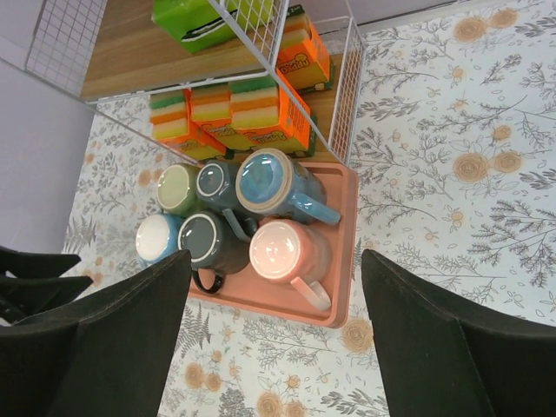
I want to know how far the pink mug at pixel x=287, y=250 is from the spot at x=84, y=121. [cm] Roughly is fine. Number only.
78
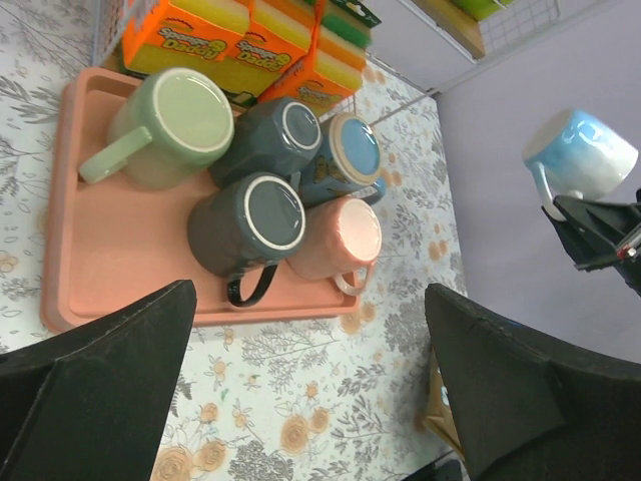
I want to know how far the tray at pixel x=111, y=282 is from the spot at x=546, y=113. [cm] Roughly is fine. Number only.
81
